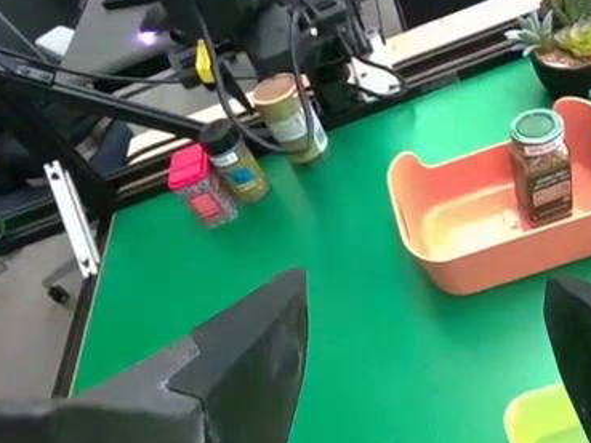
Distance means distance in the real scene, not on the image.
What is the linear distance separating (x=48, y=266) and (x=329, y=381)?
2104 millimetres

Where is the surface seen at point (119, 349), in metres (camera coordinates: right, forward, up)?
(-0.186, 0.604, -0.138)

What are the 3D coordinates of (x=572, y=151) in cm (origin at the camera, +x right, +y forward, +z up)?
(28.0, 48.6, 7.1)

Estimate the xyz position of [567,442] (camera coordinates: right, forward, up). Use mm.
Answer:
(193, 347, -158)

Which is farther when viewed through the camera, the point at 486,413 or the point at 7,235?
the point at 7,235

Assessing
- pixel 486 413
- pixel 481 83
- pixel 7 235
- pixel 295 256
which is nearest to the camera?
pixel 486 413

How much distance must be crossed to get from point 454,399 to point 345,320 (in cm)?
13.2

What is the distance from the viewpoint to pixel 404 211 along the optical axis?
0.48 meters

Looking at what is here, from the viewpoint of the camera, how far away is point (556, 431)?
35.1 cm

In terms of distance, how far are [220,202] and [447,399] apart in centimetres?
35.8

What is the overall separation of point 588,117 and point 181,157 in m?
0.45

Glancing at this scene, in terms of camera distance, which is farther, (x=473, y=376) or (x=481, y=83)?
(x=481, y=83)

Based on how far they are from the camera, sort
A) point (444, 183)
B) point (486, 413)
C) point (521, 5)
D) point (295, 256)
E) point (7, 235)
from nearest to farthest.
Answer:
point (486, 413), point (444, 183), point (295, 256), point (521, 5), point (7, 235)

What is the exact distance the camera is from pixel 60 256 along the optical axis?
2315mm

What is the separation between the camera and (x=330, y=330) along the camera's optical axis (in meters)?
0.50

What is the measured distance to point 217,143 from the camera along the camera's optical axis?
0.61 meters

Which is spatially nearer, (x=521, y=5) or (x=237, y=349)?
(x=237, y=349)

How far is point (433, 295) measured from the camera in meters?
0.48

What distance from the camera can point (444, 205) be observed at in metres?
0.53

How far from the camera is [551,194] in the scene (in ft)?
1.43

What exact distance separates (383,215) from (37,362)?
5.750 feet

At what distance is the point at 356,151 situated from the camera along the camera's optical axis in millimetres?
660

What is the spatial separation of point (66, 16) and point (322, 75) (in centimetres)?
343.2
